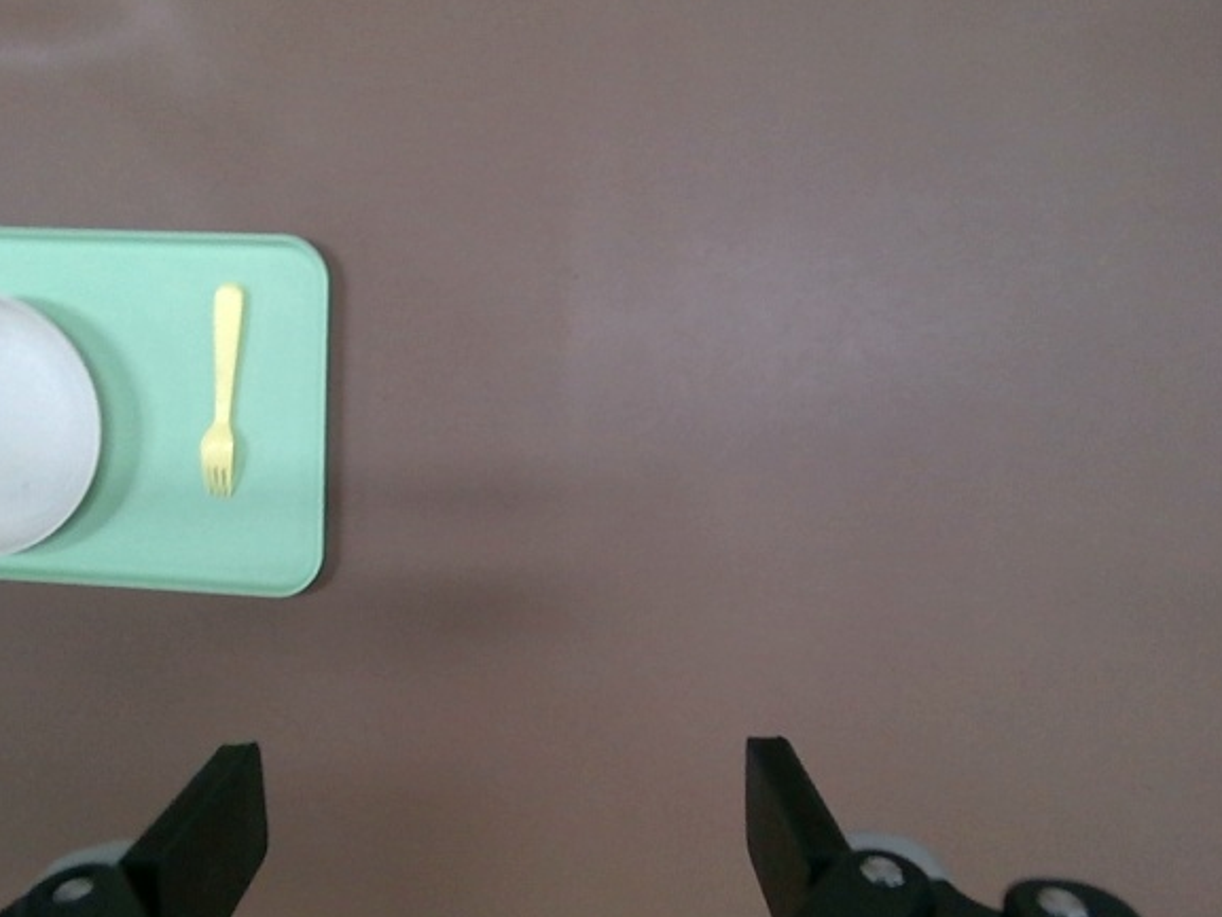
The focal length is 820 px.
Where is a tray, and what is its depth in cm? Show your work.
Pixel: (128, 293)
Endpoints: (95, 583), (105, 231)
Size in pixels = √((105 - 95)² + (583 - 231)²) = 352 px
Physical size ≈ 26.8 cm
Distance from the camera = focal length · physical size / size in pixels = 820 · 26.8 / 352 = 62.4 cm
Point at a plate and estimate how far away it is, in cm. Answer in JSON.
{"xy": [15, 435], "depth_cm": 62.2}
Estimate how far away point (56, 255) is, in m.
0.611
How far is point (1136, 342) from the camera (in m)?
0.548
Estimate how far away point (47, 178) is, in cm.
60.8
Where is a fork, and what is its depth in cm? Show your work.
Pixel: (227, 308)
Endpoints: (215, 494), (226, 285)
Size in pixels = √((226 - 215)² + (494 - 285)²) = 209 px
Physical size ≈ 15.5 cm
Distance from the camera = focal length · physical size / size in pixels = 820 · 15.5 / 209 = 60.8 cm
